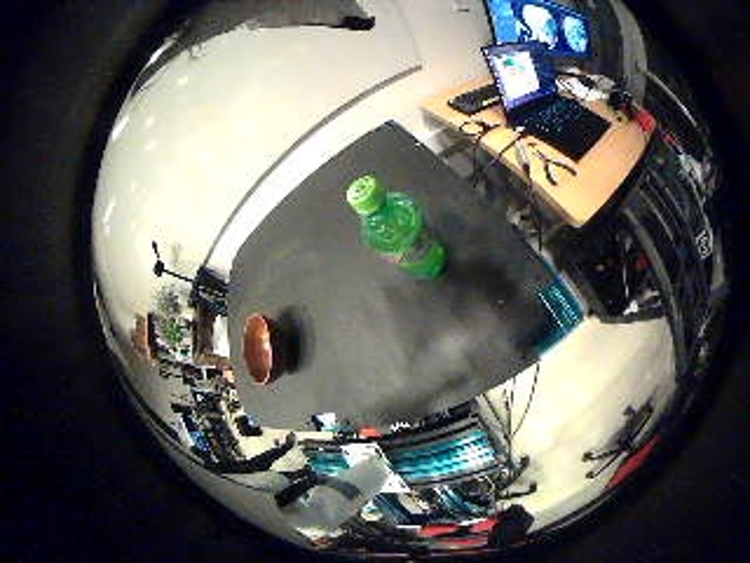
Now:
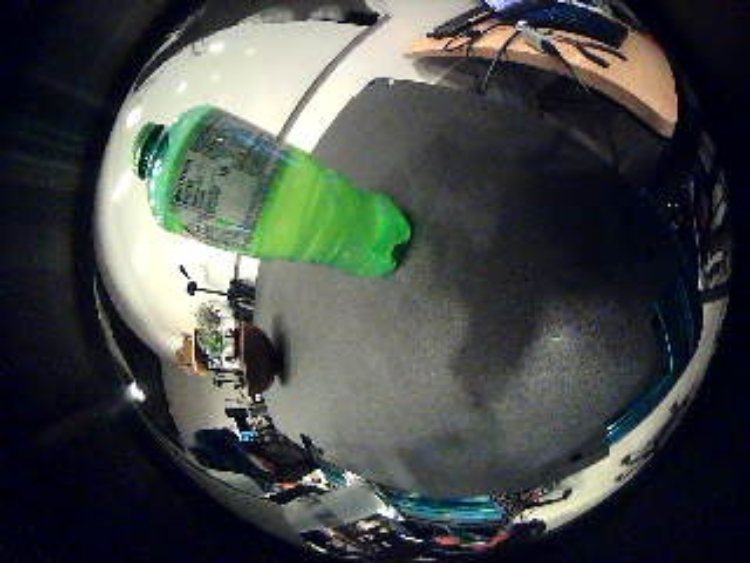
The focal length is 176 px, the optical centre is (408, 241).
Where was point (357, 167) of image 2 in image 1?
hidden
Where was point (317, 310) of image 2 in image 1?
[361, 301]
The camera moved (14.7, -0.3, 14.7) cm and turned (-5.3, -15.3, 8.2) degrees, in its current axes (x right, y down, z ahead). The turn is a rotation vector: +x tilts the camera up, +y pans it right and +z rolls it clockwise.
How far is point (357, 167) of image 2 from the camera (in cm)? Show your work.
Match in image 1: hidden, so can't triangulate
Depth by eye ≈ 26.2 cm
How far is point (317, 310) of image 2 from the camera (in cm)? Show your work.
Match in image 1: (361, 301)
Lens distortion: too large to triangulate
Depth by eye ≈ 22.6 cm
